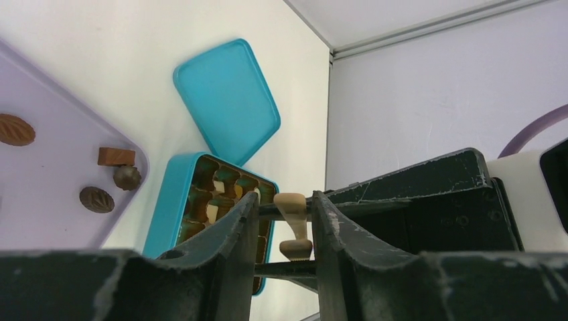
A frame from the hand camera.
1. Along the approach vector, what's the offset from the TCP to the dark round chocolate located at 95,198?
85 mm.
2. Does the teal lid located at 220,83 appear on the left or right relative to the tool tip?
Left, no doubt.
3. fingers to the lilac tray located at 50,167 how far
I'd put it at 275 mm.
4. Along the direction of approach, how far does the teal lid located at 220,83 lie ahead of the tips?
Roughly 323 mm.
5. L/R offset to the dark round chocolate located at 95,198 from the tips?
Approximately 203 mm to the left.
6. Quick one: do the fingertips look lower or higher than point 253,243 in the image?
In the image, the fingertips appear higher than point 253,243.
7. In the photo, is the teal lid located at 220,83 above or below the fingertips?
The teal lid located at 220,83 appears above the fingertips in the photo.
